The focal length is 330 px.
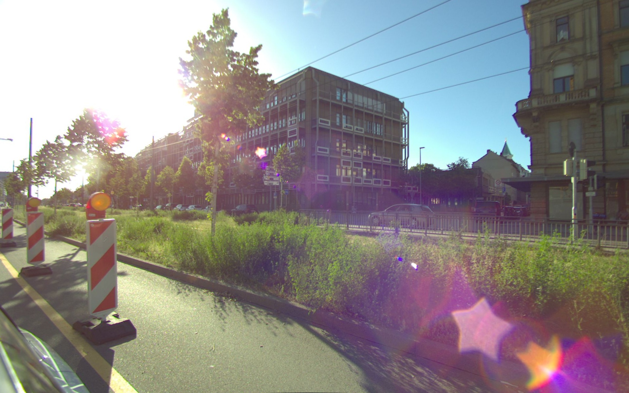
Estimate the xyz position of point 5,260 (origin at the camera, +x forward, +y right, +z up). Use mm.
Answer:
(8493, -7894, -1646)

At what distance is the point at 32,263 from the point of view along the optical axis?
812 cm

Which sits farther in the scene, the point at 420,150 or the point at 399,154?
the point at 399,154

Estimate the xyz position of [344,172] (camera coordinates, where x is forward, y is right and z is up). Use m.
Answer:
(52.94, 5.71, 3.58)

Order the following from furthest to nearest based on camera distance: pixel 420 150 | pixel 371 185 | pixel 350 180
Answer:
pixel 371 185, pixel 350 180, pixel 420 150

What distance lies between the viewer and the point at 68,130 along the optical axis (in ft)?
46.7

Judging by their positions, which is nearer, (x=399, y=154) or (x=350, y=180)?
(x=350, y=180)

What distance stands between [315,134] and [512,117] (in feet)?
90.1

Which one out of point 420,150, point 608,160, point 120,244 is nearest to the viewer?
point 120,244

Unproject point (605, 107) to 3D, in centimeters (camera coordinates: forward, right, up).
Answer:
(2189, 1983, 570)

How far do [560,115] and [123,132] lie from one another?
92.5 feet

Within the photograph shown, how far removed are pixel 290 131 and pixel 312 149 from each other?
4288mm

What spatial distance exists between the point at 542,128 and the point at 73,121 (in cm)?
2911

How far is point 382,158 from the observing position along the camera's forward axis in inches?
2229

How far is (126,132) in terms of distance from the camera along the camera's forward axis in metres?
15.8

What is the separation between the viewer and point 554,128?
78.4 ft

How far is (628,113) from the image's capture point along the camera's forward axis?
21372 millimetres

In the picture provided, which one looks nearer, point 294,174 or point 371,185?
point 294,174

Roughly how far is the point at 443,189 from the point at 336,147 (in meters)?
18.3

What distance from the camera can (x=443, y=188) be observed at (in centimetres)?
5202

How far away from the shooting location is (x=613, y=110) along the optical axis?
2171cm

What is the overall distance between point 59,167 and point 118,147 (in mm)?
9764

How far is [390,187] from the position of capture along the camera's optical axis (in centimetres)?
5798
